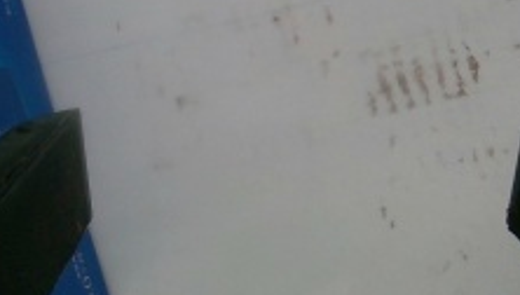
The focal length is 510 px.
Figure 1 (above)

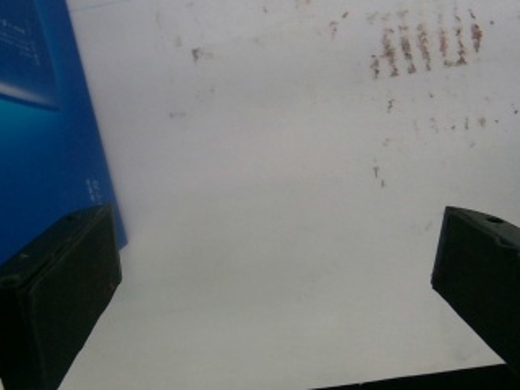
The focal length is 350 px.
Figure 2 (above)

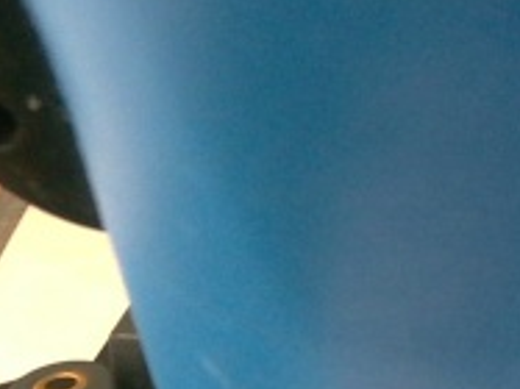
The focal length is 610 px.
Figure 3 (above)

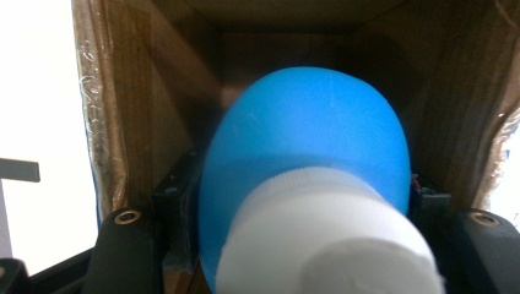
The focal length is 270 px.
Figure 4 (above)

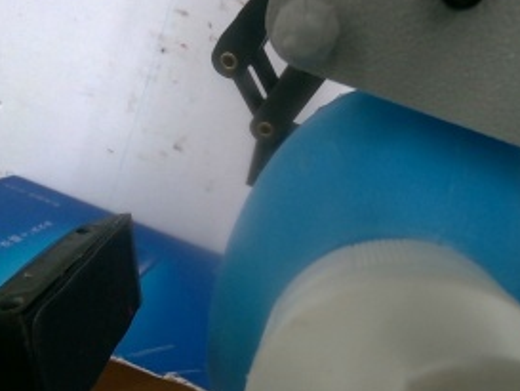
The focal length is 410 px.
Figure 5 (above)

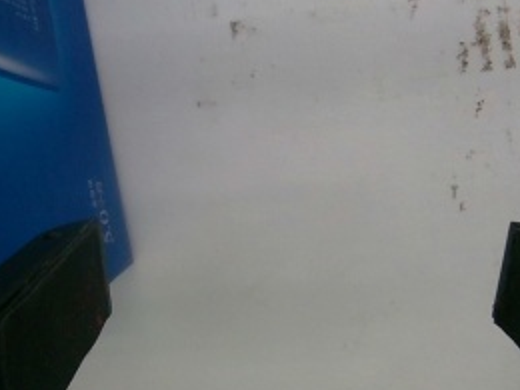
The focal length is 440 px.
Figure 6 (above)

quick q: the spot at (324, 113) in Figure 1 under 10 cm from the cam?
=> Nope.
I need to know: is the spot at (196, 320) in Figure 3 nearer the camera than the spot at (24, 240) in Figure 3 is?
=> Yep.
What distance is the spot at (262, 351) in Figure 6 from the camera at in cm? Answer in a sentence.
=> The camera sees the spot at (262, 351) in Figure 6 at a depth of 25.5 cm.
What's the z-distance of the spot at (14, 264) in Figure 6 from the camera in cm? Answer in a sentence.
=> The spot at (14, 264) in Figure 6 appears at a camera distance of 7.6 cm.
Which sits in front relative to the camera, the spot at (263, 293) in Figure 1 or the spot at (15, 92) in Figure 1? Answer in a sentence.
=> Comparing the spot at (263, 293) in Figure 1 with the spot at (15, 92) in Figure 1, the nearer to the camera is the spot at (15, 92) in Figure 1.
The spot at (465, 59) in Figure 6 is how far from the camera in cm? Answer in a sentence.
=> From the lens, the spot at (465, 59) in Figure 6 is about 22.5 cm away.
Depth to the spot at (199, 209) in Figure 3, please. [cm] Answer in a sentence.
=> The camera is separated from the spot at (199, 209) in Figure 3 by 4.4 cm.
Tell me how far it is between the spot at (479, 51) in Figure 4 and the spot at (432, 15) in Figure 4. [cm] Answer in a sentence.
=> From the spot at (479, 51) in Figure 4 to the spot at (432, 15) in Figure 4 it is 1.9 cm.
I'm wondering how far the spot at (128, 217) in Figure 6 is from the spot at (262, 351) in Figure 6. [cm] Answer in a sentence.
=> The distance of the spot at (262, 351) in Figure 6 from the spot at (128, 217) in Figure 6 is about 11.1 cm.
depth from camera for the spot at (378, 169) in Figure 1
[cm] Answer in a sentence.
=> The photo places the spot at (378, 169) in Figure 1 at a depth of 32.2 cm.
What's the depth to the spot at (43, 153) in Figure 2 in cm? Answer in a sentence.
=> Along the camera's viewing axis, the spot at (43, 153) in Figure 2 is 16.6 cm out.
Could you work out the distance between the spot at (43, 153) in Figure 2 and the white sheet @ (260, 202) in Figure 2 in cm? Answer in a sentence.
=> The spot at (43, 153) in Figure 2 and the white sheet @ (260, 202) in Figure 2 are 13.8 cm apart.
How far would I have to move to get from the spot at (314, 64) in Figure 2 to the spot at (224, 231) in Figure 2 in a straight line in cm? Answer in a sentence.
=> The estimated distance from the spot at (224, 231) in Figure 2 to the spot at (314, 64) in Figure 2 is 12.9 cm.
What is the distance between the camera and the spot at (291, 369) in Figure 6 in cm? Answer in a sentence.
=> Relative to the camera, the spot at (291, 369) in Figure 6 sits at a depth of 25.6 cm.
